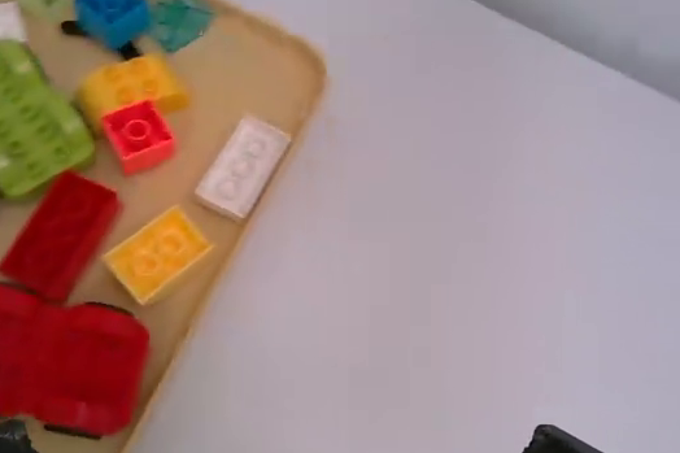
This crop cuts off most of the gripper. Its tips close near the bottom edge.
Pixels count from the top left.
### up or down in the picture so the gripper points at the small red brick seen at (x=138, y=136)
Up

### Is the rounded yellow block left or right of the robot hand?
Left

### if the hand moves 30 cm straight ahead, does it still fall short of the studded yellow brick seen at (x=157, y=253)
No

### How should I move — left/right, up/down — so the gripper aims at the wooden tray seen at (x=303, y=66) in centimeters?
1.8 cm to the right and 4.4 cm up

### To grab the studded yellow brick seen at (x=157, y=253), do I steer left or right?
Left

### How far must the arm move sideways so the gripper is aligned with the small red brick seen at (x=138, y=136) in centimeters?
8.1 cm to the left

### Up or down, going by the wrist camera, to point the end effector at the rounded yellow block?
Up

### What is the depth value of the wooden tray in centimeters?
About 34.5 cm

